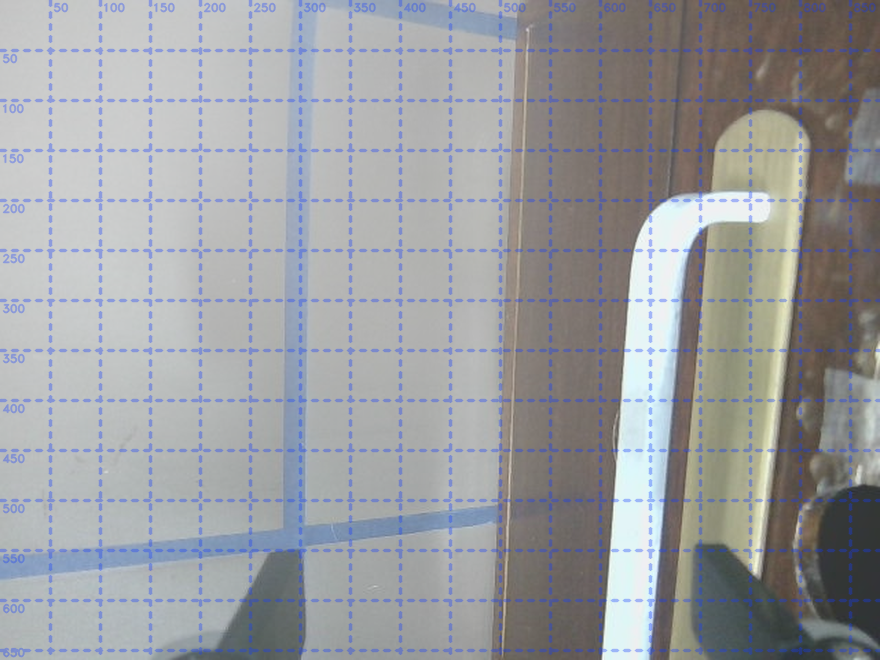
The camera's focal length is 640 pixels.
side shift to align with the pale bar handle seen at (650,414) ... right 1.6 in
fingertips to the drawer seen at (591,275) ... 5.0 in
